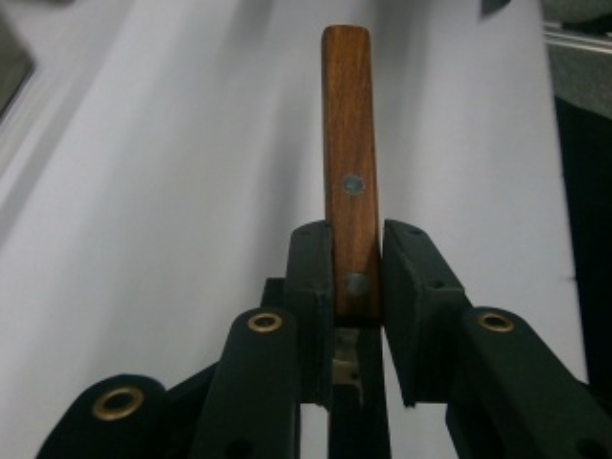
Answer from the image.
What width must the gripper clear to close on the brown wooden handle seen at x=349, y=165? (Unit: inches) Return JSON.
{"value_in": 0.5}
